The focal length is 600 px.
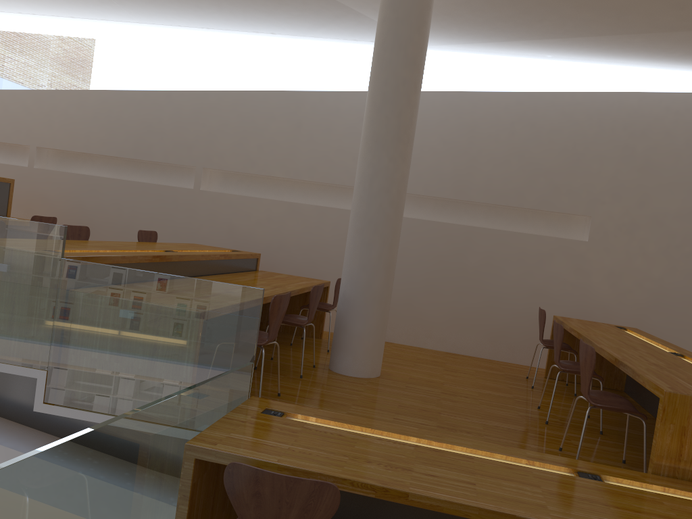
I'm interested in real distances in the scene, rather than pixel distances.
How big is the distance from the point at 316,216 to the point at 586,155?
2927mm

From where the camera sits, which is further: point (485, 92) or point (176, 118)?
point (176, 118)

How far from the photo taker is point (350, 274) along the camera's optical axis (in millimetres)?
4756

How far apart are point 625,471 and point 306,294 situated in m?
3.95

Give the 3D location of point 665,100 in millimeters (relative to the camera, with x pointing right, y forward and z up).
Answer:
(3222, 6035, 1603)

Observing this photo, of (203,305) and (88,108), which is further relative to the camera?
(88,108)

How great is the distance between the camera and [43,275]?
3.14 meters

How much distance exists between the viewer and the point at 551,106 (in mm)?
6240

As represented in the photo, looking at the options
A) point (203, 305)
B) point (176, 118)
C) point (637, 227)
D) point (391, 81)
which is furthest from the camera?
point (176, 118)

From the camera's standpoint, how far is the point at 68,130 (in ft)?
23.8

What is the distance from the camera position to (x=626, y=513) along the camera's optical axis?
2.20m

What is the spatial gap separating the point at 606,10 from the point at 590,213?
6.75 ft

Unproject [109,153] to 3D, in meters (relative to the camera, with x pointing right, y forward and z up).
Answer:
(-2.83, 7.17, 1.27)

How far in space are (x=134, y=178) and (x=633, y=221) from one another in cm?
569

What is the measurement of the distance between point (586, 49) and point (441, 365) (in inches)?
134

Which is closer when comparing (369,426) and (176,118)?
(369,426)

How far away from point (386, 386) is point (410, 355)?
4.66ft

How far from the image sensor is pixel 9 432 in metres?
3.31

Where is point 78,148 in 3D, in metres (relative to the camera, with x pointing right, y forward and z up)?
(-3.23, 7.25, 1.34)

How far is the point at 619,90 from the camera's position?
20.4 ft

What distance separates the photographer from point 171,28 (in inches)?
279

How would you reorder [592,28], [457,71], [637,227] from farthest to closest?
1. [457,71]
2. [637,227]
3. [592,28]

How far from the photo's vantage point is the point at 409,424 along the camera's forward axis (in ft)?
12.1
